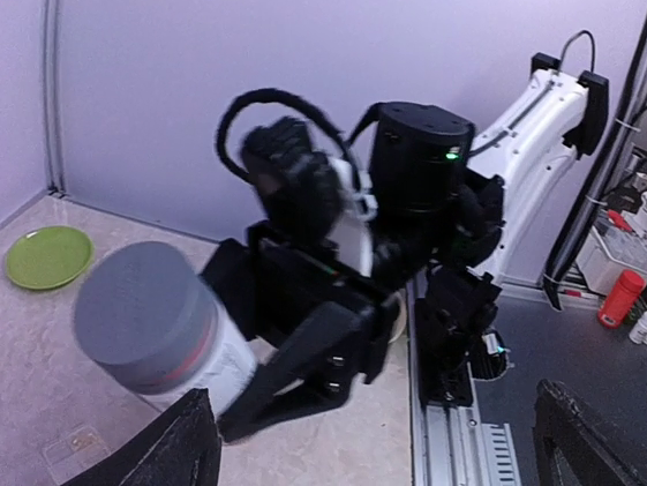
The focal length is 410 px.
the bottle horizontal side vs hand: left
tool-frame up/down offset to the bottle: up 5 mm
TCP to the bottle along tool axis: 20 mm
